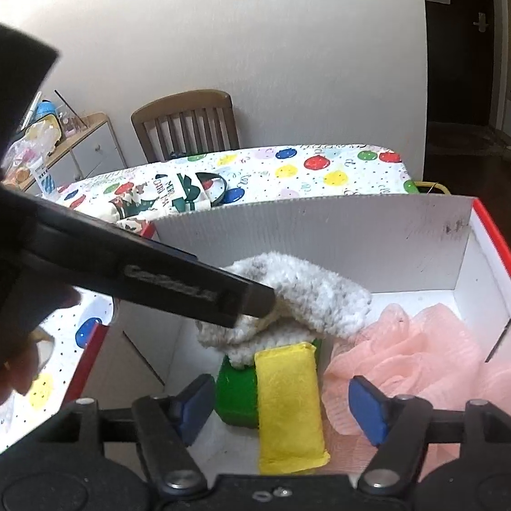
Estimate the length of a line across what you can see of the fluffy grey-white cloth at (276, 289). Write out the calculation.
Physical size: about 6.9 cm
Edges: (267, 253), (291, 343)
Apparent size = sqrt((291 - 267)^2 + (343 - 253)^2) = 93 px
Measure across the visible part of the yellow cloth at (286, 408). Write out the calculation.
Physical size: about 3.9 cm
Edges: (259, 412), (320, 404)
Apparent size = sqrt((320 - 259)^2 + (412 - 404)^2) = 62 px
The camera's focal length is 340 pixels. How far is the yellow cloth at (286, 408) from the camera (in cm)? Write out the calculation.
Depth = focal length * physical size / apparent size = 340 * 3.9 / 62 = 21.4 cm
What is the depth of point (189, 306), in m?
0.114
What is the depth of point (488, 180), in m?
1.802
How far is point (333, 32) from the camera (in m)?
0.891
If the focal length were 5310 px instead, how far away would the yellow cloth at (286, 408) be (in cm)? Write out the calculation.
Depth = focal length * physical size / apparent size = 5310 * 3.9 / 62 = 334.0 cm
